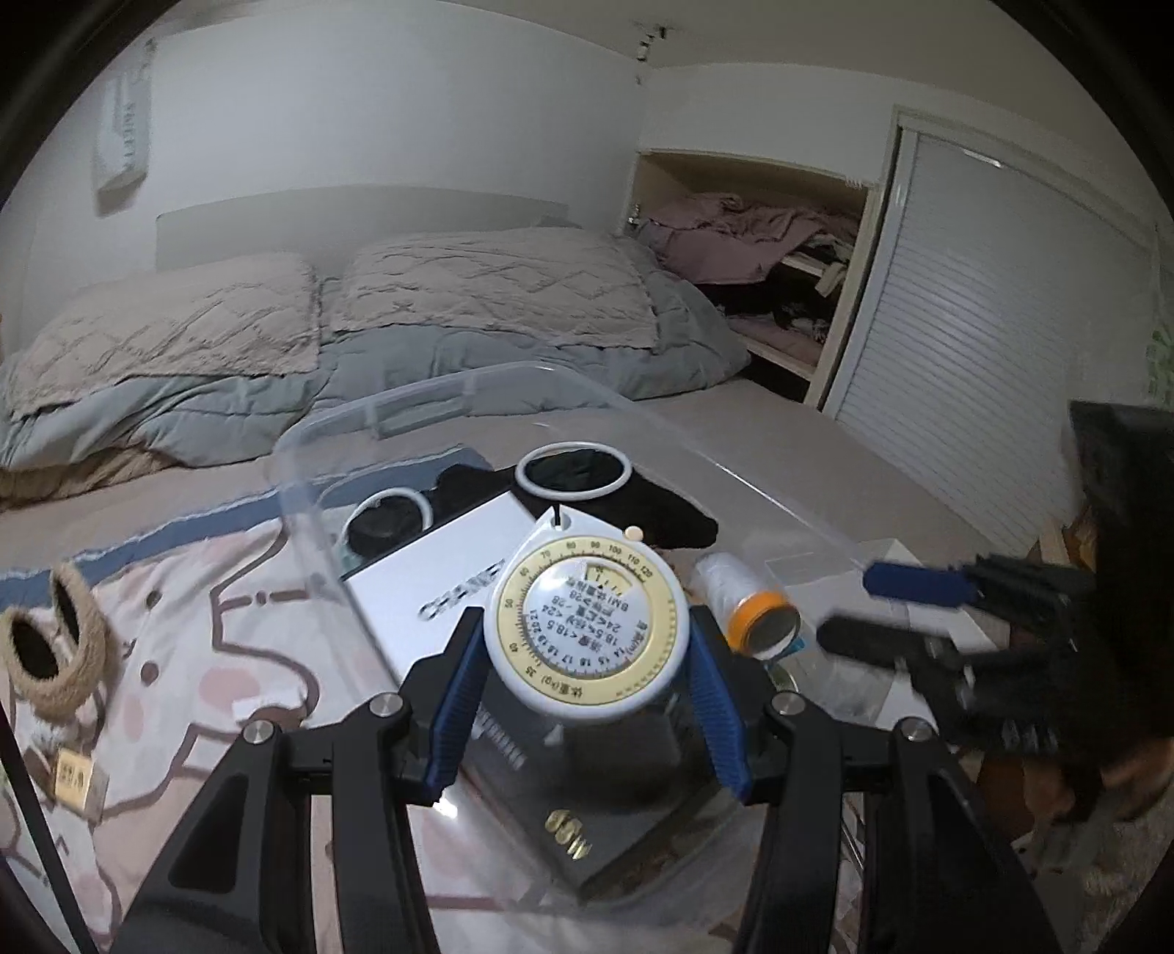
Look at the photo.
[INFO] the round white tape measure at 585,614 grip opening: 49 mm
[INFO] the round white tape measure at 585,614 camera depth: 106 mm
